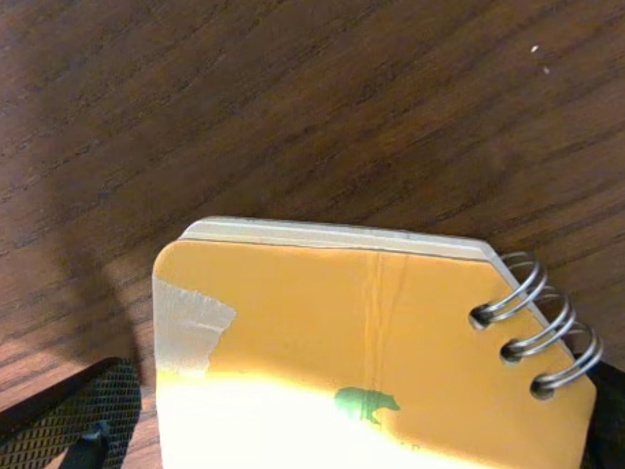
Give me the range from the camera to point [311, 141]. Tell me briefly.

Depth: 3.4 in.

Between point [298, 144] and point [311, 141], how far is it? Tell me briefly.

About 0.1 in, straight-line.

Could you estimate how far point [514, 412] is from the camera? Tell me briefly.

It's 3.1 in away.

What's the z-distance of point [371, 386] from the camera? Tell me briefly.

3.2 in from the camera.

Estimate depth: point [423, 306]. Tell me briefly.

Estimated at 3.0 in.

Tell me the distance between the camera and point [404, 406]. Tell me briefly.

It's 3.2 in away.

